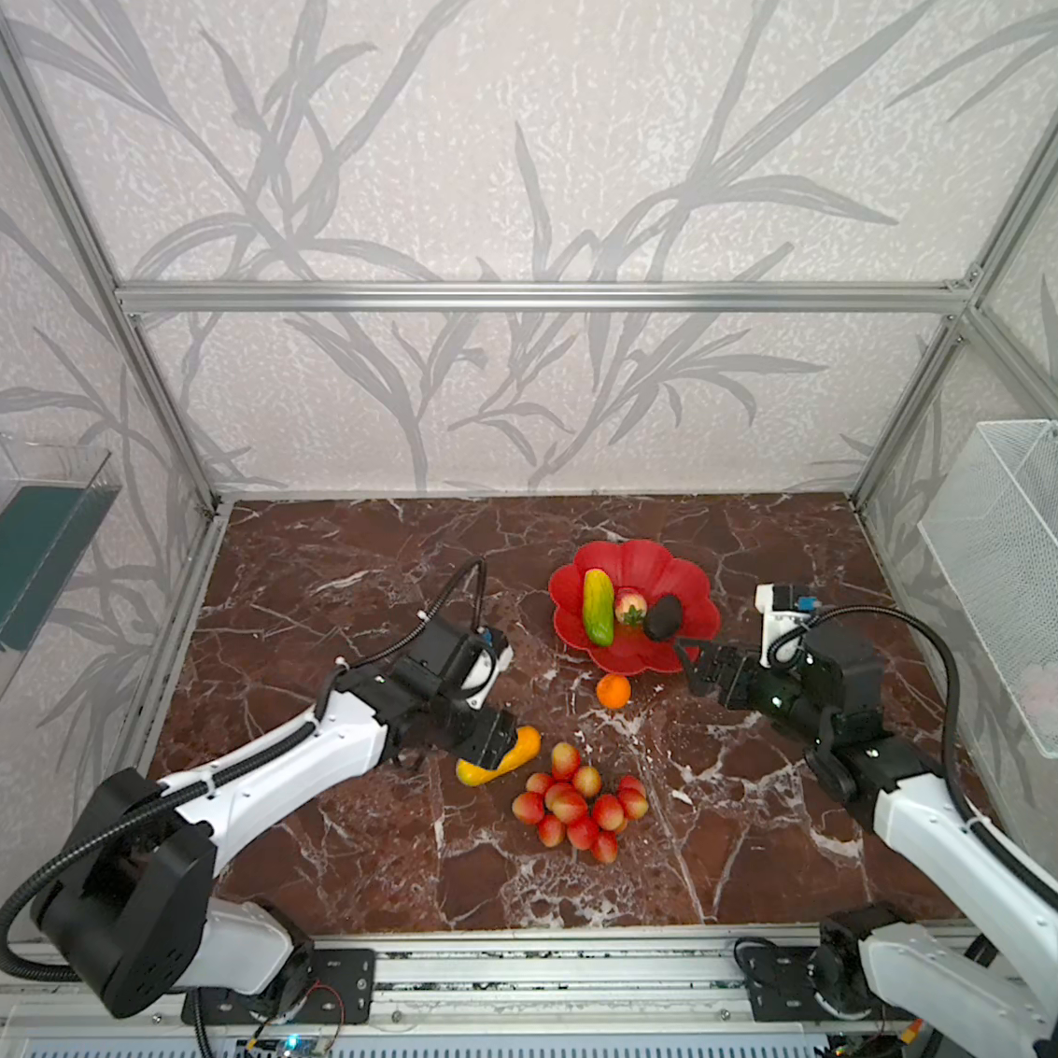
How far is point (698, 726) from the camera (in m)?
0.959
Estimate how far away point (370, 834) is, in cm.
86.7
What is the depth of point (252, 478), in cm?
124.8
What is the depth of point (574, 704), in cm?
98.3
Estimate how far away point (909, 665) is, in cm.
103.3
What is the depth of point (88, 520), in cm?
73.7
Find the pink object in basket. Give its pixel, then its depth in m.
(1043, 695), 0.749 m
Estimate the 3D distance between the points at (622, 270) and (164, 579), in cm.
87.4
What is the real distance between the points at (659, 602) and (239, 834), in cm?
72.8
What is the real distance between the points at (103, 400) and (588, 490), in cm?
79.5
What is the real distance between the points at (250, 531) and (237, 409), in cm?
21.0
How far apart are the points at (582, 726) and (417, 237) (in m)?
0.704
